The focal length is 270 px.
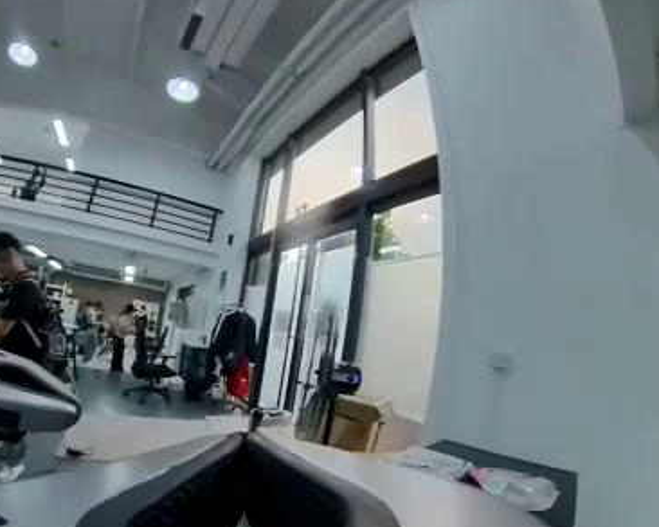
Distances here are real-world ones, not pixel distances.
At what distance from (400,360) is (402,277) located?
681mm

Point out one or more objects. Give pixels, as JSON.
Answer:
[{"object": "cabinet", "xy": [553, 475]}]

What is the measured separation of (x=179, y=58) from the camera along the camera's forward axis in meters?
3.519

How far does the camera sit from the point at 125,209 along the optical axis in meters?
4.039

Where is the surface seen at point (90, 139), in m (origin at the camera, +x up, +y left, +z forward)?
(2.524, 4.099, 3.610)

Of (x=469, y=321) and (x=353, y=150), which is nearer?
(x=469, y=321)

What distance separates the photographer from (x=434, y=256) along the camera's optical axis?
2199mm

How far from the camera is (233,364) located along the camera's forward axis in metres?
3.120

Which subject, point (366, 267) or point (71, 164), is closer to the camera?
point (366, 267)

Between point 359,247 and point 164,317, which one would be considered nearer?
point 359,247

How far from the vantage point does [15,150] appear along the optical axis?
104.82 inches

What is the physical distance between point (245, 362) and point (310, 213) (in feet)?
6.887

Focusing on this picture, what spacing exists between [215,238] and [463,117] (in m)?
4.740

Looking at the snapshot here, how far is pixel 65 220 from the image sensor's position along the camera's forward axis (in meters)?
3.194

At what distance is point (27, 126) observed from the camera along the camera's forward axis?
2773mm

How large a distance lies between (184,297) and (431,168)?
5.182 m

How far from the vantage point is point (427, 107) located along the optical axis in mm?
2534

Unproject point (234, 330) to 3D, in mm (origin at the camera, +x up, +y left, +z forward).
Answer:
(-860, 1205, 3305)
